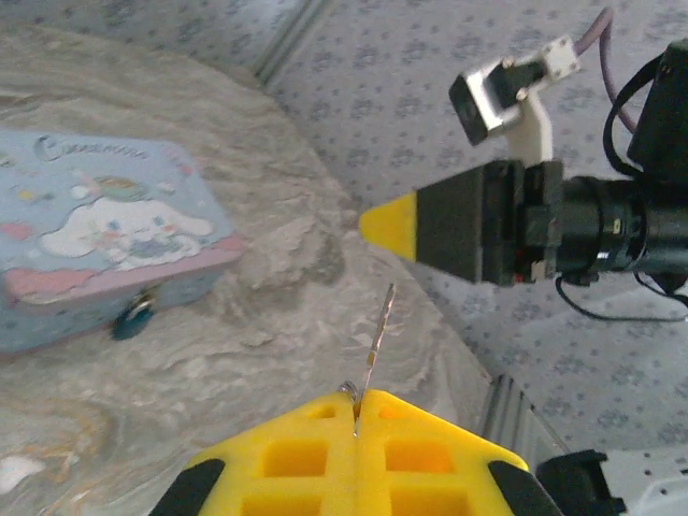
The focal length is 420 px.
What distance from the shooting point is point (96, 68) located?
0.483 meters

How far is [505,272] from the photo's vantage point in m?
0.219

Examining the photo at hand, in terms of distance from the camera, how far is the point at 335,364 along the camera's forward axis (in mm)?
471

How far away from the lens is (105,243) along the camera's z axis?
27.5 centimetres

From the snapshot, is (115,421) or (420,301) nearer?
(115,421)

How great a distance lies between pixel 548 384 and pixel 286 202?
554 mm

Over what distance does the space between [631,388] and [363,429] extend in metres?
0.787

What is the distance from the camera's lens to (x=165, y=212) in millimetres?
326

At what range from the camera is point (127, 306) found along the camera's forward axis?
0.303m

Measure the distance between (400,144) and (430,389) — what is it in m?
0.423

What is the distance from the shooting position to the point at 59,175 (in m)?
0.279

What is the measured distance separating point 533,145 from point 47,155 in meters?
0.310

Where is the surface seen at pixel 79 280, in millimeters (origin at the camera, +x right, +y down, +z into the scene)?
(-161, 13, 248)

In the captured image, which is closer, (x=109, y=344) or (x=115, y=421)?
(x=115, y=421)

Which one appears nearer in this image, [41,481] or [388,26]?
[41,481]

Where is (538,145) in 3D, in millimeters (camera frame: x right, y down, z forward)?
(103, -62, 230)

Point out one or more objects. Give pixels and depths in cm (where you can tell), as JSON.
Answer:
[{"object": "padlock", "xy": [134, 317], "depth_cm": 31.2}, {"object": "key", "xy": [380, 328]}]

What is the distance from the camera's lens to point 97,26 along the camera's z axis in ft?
1.699
